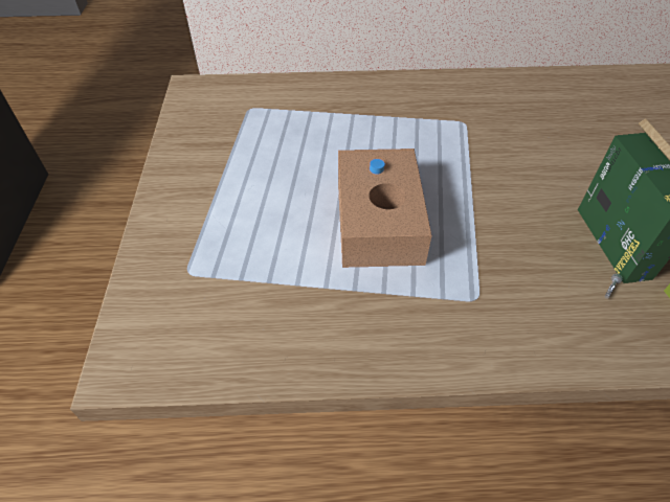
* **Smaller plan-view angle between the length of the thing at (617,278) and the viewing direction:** 38 degrees
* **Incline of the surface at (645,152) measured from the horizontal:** 0 degrees
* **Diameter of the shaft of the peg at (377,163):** 0.015 metres
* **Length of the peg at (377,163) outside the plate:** 0.008 metres
